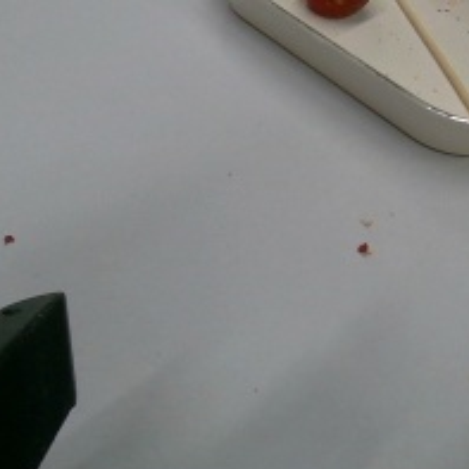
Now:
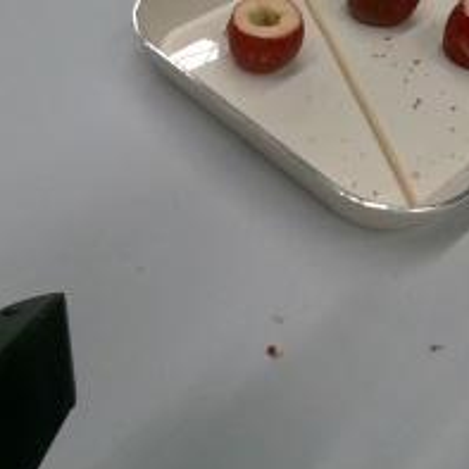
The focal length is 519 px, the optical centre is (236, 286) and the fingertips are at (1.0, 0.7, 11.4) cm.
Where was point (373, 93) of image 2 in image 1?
[441, 41]
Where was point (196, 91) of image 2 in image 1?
[275, 22]
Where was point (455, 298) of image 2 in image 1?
out of view
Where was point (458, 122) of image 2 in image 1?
out of view
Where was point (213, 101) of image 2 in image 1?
[294, 27]
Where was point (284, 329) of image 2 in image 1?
[372, 233]
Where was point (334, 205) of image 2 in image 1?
[410, 127]
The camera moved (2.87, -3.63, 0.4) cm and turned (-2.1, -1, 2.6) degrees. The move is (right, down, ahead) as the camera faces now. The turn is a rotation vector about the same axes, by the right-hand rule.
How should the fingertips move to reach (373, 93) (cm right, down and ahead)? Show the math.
In image 1: (441, 41)
Lens distortion: small
With the camera's turn undone = (441, 41) rotated by (2.1, 1, -2.6) degrees = (443, 6)
Shift in y = 6 - 93 = -87 px
Pixels from centre = 6 - 286 = -280 px
Depth = (focal length * move down - pixels from centre * move ahead) / shift = (519 * (-3.63) - (-280) * 0.4) / (-87) = (-1883.97 - (-112)) / (-87) = -1771.97 / (-87) = 20.4 cm
Right of the camera = (x - centre x) * depth / focal length = (373 - 236) * 20.4 / 519 = 5.4 cm
Down from the camera = (y - centre y) * depth / focal length = (93 - 286) * 20.4 / 519 = -7.6 cm
From the fingertips = (right, down, depth) - fingertips = (5.4, -7.6, 20.4) - (1.0, 0.7, 11.4) = (4.4, -8.3, 9.0) cm
If I closed now, would that point be between the fingertips? no
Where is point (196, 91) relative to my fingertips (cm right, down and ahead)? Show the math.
In image 1: (275, 22)
Lens distortion: small
With the camera's turn undone = (275, 22) rotated by (2.1, 1, -2.6) degrees = (272, -5)
Shift in y = -5 - 91 = -96 px
Pixels from centre = -5 - 286 = -291 px
Depth = (focal length * move down - pixels from centre * move ahead) / shift = (519 * (-3.63) - (-291) * 0.4) / (-96) = (-1883.97 - (-116.4)) / (-96) = -1767.57 / (-96) = 18.4 cm
Right of the camera = (x - centre x) * depth / focal length = (196 - 236) * 18.4 / 519 = -1.4 cm
Down from the camera = (y - centre y) * depth / focal length = (91 - 286) * 18.4 / 519 = -6.9 cm
From the fingertips = (right, down, depth) - fingertips = (-1.4, -6.9, 18.4) - (1.0, 0.7, 11.4) = (-2.4, -7.6, 7.0) cm
If I closed now, would that point be between the fingertips? no
